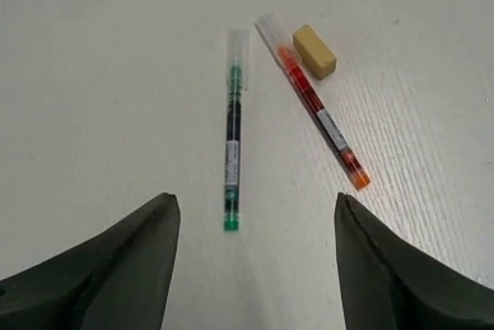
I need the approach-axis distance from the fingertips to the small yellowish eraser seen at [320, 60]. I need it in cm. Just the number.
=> 17.4
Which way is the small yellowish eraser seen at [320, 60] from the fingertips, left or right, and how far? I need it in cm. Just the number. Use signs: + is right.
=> 3.4
